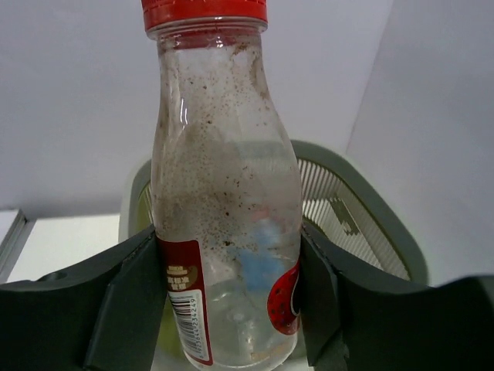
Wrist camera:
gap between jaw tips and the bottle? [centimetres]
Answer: about 6.0cm
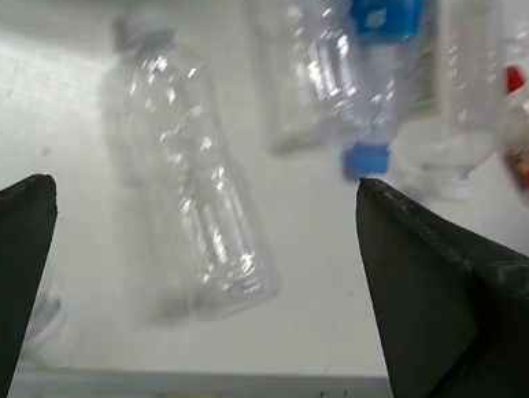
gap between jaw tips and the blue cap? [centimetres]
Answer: about 33.1cm
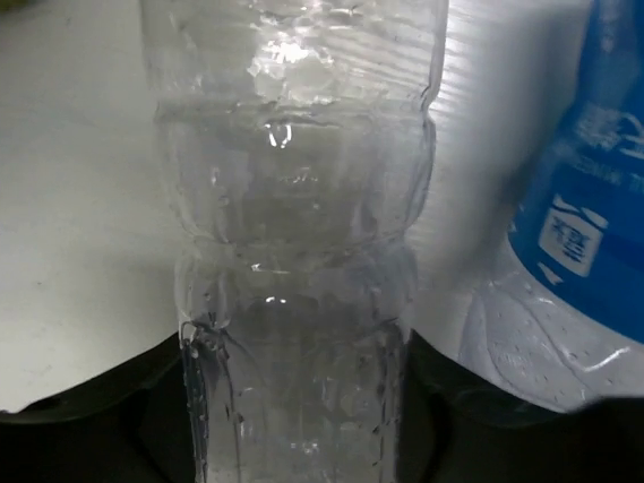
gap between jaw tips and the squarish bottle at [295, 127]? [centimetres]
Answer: about 6.3cm
